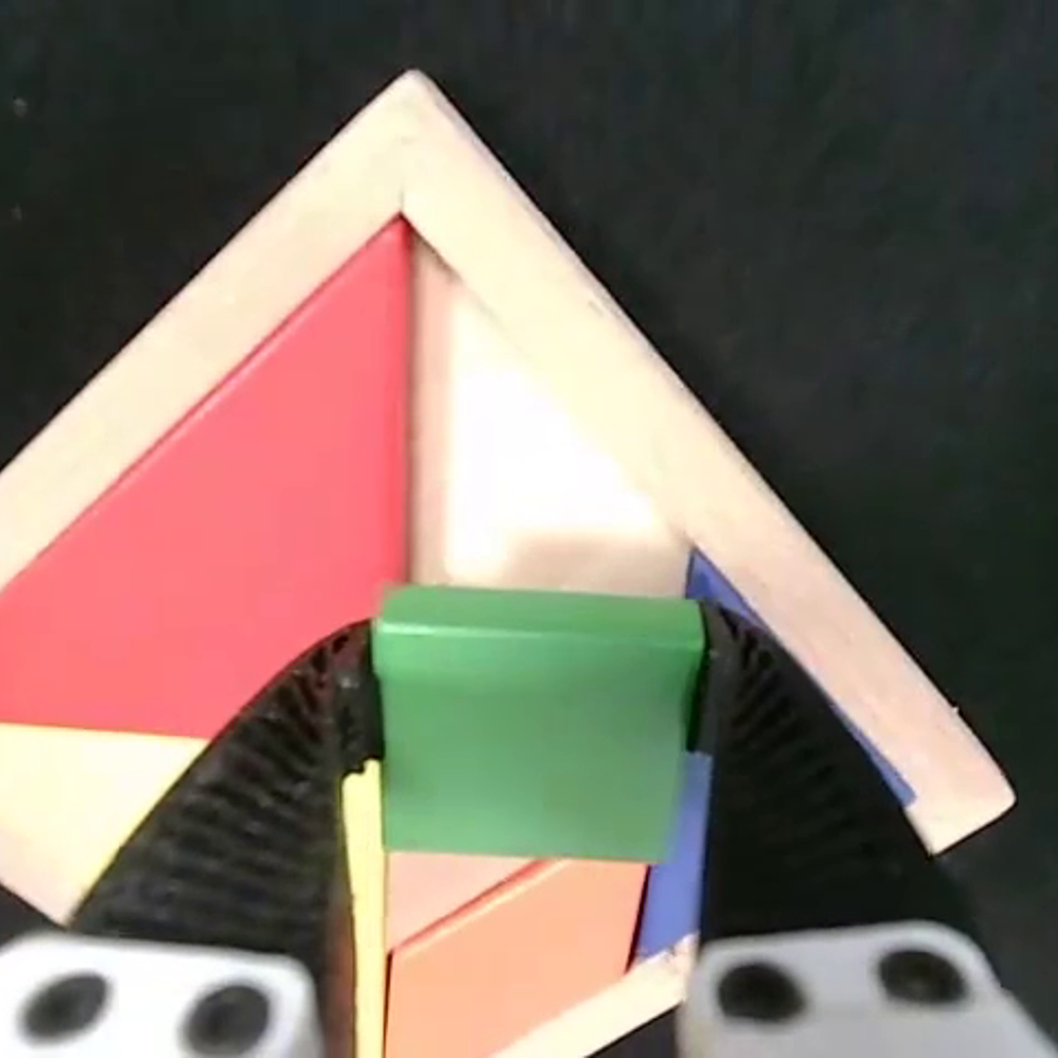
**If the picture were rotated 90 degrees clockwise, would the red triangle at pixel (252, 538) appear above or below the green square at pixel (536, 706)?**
Above.

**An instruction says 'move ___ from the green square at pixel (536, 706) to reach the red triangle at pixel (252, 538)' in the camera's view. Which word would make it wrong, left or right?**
Right.

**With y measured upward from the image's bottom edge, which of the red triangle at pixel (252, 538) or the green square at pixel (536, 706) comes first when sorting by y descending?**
The red triangle.

